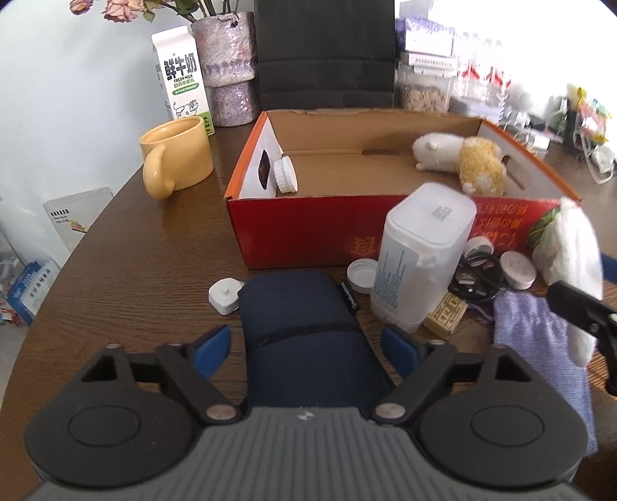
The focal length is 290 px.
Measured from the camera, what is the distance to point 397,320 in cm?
17.9

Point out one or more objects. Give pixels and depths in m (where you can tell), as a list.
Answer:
- yellow mug (177, 158): 0.318 m
- navy fabric pouch (305, 327)
- frosted plastic container (420, 254): 0.138 m
- open box (309, 227): 0.200 m
- plush toy (458, 162): 0.303 m
- tan packet (445, 313): 0.179 m

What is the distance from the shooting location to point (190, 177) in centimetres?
34.5

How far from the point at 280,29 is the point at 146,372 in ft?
1.787

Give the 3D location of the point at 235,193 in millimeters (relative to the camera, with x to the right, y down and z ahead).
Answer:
(-51, -45, 197)

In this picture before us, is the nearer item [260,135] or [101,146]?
[260,135]

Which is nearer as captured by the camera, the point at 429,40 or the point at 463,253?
the point at 463,253

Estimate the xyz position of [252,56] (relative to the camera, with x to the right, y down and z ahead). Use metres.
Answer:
(-0.102, -0.378, 0.438)

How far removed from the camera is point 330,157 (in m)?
0.379

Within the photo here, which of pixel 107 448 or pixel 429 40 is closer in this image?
pixel 107 448

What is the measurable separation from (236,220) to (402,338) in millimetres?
134

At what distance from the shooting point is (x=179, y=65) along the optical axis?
385 millimetres

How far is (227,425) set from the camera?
0.054 m

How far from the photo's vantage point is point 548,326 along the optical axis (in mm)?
160

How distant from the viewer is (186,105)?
1.436 feet

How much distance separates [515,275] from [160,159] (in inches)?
15.06

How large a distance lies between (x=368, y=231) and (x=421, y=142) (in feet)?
0.663

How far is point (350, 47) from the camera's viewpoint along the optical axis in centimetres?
41.0
